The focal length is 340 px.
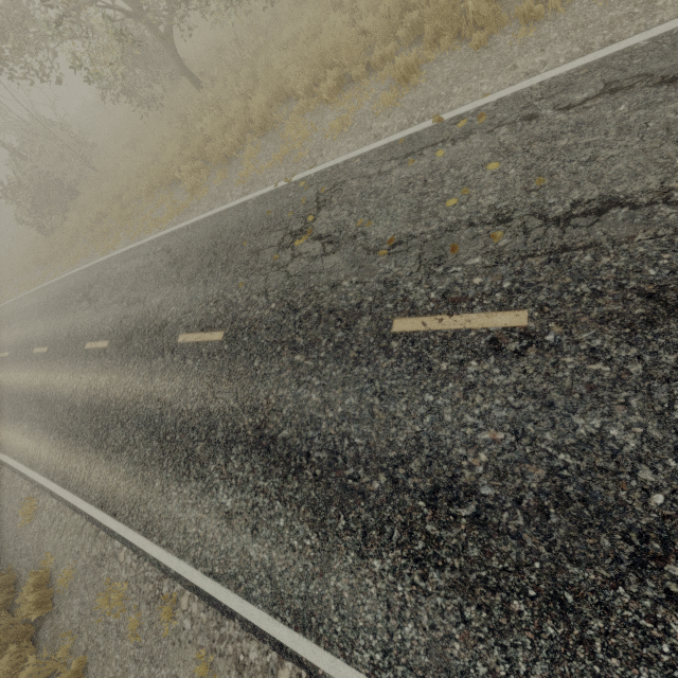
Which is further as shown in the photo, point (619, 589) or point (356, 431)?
point (356, 431)

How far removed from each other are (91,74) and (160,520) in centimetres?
1164

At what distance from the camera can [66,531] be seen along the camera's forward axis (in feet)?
24.2

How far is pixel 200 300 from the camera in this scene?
7.27 meters

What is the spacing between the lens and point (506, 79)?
5102 millimetres

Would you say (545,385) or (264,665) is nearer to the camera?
(545,385)

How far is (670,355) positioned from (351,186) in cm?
491

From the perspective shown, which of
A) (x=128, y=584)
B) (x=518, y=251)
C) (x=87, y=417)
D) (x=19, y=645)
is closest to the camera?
(x=518, y=251)

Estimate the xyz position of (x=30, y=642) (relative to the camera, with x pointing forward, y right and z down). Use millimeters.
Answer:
(6352, -5786, 5687)

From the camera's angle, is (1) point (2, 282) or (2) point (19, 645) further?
(1) point (2, 282)

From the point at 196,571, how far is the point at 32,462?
311 inches

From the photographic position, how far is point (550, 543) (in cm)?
275

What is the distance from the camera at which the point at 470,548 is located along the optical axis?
3043mm

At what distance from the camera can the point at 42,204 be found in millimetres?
18469

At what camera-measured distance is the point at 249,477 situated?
4.77 meters

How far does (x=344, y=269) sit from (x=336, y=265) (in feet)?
0.70

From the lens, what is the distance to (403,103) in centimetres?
635

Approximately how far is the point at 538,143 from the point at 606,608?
4.72m

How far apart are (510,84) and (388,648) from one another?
721 centimetres

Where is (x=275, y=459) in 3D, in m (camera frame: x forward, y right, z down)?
(4.61, -0.86, 1.63)

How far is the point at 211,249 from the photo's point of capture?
796 cm

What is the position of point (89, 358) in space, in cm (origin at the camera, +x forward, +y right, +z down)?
(951, -700, 55)

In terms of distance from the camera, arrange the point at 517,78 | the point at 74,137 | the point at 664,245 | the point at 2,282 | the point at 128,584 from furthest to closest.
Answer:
1. the point at 2,282
2. the point at 74,137
3. the point at 128,584
4. the point at 517,78
5. the point at 664,245
